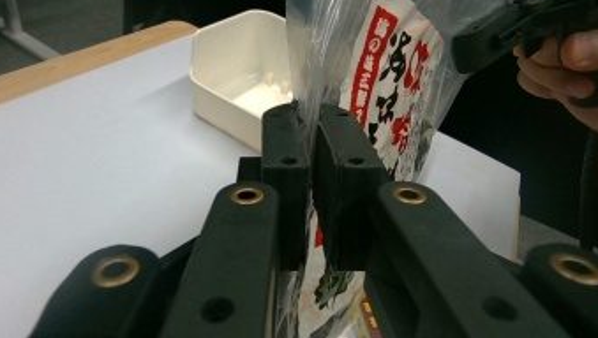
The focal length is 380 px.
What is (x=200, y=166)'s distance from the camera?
37.5 cm

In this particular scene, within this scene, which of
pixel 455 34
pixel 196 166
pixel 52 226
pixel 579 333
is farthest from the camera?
pixel 196 166

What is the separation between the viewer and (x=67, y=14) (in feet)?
5.843

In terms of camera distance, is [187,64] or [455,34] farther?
[187,64]

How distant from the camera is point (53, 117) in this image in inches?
14.62

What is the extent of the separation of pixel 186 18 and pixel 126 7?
10.66 inches

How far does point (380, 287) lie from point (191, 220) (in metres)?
0.270

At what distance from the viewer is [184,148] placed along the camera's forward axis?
15.24 inches

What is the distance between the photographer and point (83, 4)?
1900 millimetres

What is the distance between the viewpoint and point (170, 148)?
0.382m

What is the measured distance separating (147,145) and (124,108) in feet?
0.219

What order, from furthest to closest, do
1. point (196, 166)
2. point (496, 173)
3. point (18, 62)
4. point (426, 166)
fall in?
point (18, 62) > point (496, 173) > point (426, 166) > point (196, 166)

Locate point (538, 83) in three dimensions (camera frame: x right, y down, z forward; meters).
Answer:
(0.158, -0.056, 0.256)

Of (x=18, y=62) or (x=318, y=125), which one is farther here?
(x=18, y=62)

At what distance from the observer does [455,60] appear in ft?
0.661

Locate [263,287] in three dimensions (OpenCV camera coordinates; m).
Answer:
(-0.005, 0.017, 0.054)

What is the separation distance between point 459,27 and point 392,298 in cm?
16.1

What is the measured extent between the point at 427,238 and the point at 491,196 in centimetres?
44.9

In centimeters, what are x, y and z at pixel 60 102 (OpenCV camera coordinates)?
(-25.2, -7.0, 38.9)

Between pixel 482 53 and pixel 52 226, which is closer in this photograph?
pixel 482 53

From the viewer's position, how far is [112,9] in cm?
193.2

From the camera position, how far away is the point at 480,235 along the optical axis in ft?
1.338
